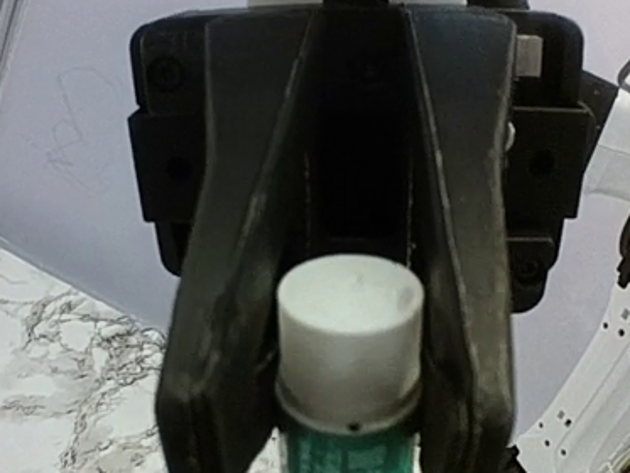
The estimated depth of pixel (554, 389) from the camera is 70 cm.
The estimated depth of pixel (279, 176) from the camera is 7 cm.
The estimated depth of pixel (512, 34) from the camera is 9 cm.
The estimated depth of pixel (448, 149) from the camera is 7 cm.
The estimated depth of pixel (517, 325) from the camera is 68 cm.
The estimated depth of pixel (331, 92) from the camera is 11 cm.
